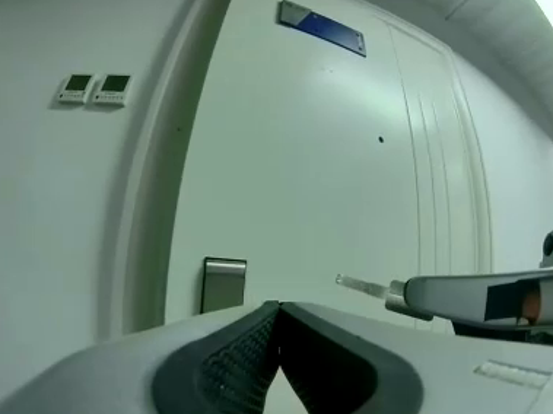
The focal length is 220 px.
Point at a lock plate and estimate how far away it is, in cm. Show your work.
Position in the image: (223, 283)
Edge pixels: (201, 284), (244, 287)
Size in the image = √((244 - 201)² + (287 - 284)²) = 43 px
Real size ≈ 6.7 cm
Depth = focal length · real size / size in the image = 220 · 6.7 / 43 = 34.3 cm
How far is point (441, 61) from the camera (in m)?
0.73
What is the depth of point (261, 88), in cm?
42.1
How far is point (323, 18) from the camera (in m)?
0.53
